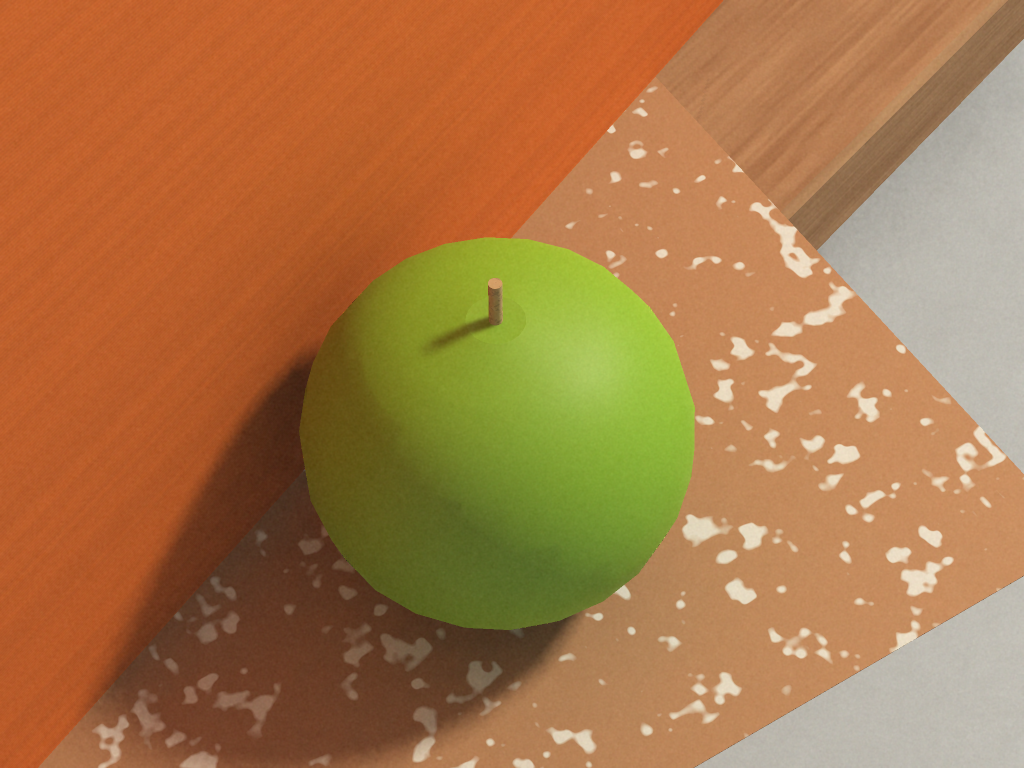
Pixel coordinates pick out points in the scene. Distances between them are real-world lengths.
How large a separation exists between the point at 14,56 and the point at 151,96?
0.036 metres

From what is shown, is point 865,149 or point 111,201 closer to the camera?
point 111,201

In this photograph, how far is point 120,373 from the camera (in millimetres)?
348

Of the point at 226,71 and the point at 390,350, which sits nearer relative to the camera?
the point at 226,71

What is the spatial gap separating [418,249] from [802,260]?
9.2 cm

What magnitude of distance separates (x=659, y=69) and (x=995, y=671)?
3.125 ft

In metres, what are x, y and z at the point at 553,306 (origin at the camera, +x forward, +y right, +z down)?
(0.368, 0.007, -0.014)

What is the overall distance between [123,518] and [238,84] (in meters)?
0.085

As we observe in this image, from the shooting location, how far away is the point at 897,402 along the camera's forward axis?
0.439m

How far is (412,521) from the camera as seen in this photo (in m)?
0.361

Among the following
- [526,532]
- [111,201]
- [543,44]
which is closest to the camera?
[111,201]

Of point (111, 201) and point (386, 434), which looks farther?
point (386, 434)

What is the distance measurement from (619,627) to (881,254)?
1217 mm

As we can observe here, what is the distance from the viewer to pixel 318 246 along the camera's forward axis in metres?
0.388

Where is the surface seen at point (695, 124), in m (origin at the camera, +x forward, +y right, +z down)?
(0.488, 0.044, -0.062)

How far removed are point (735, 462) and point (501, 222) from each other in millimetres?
77

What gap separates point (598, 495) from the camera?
36.1cm

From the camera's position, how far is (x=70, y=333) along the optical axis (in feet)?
1.079

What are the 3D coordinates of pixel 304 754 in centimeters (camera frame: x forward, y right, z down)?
(39.0, -3.9, 7.0)

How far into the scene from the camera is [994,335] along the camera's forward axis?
5.043 feet

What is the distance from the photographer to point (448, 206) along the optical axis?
1.412 feet

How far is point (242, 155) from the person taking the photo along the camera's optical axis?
34.9 cm

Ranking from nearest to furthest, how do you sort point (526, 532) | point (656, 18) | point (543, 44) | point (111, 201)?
1. point (111, 201)
2. point (526, 532)
3. point (543, 44)
4. point (656, 18)
